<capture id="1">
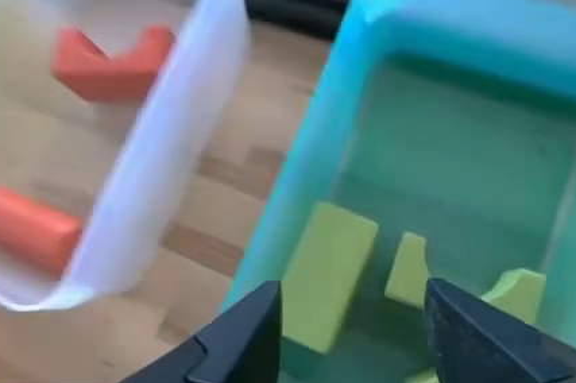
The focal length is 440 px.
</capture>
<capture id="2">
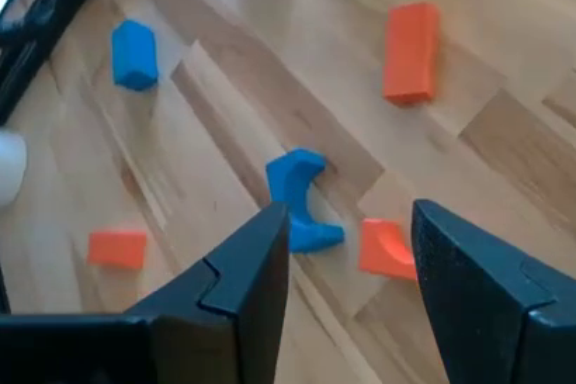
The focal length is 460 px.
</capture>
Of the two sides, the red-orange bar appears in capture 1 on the left.
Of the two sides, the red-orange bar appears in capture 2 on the right.
